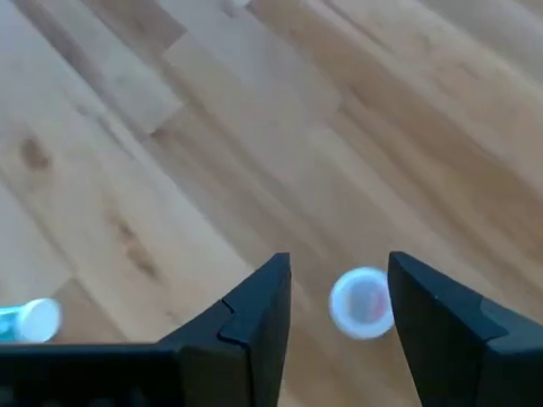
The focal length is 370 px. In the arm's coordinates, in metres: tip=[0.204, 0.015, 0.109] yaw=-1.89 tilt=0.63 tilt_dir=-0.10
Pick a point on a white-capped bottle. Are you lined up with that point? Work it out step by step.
White-capped bottle: pixel (361, 301)
Going straight down, the gripper lands at: (355, 278)
Gap right in the image ≈ 0.002 m
Gap up in the image ≈ -0.010 m
Image right, in the arm's axes = (cos(yaw), sin(yaw)) = (cos(-1.89), sin(-1.89)) = (-0.314, -0.949)
Image up, in the arm's axes = (-sin(yaw), cos(yaw)) = (0.949, -0.314)
Move = gap right · image right + gap up · image up = 0.002 · (-0.314, -0.949) + (-0.010) · (0.949, -0.314) = (-0.010, 0.001) m
Target = tip + move = (0.204, 0.015) + (-0.010, 0.001) = (0.194, 0.016) m
Distance to move = √((-0.010)² + 0.001²) = 0.010 m
Lined up (within 0.02 m)? 0.010 < 0.02, so yes
